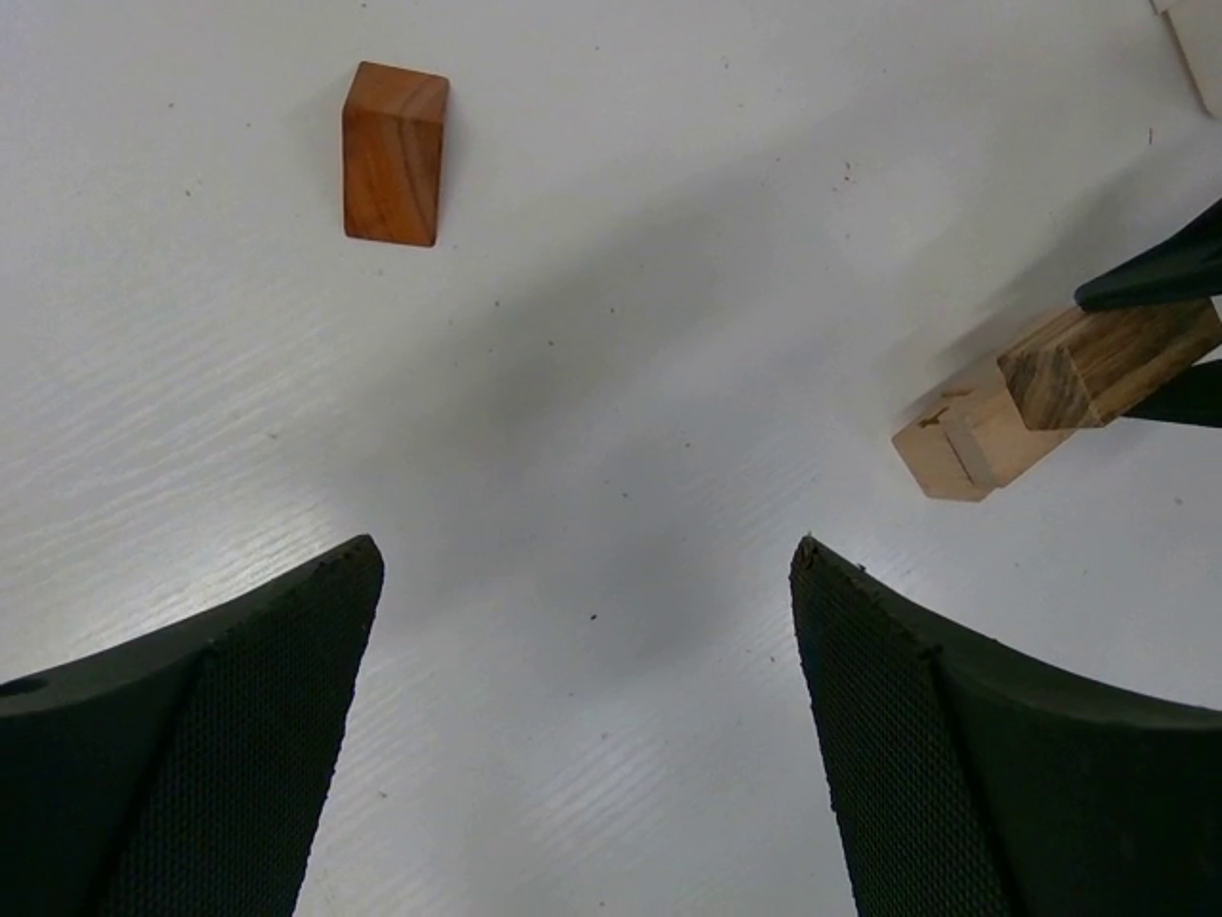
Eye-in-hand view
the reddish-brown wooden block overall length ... 5.7 centimeters
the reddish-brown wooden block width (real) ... 3.0 centimeters
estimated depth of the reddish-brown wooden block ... 23.1 centimeters
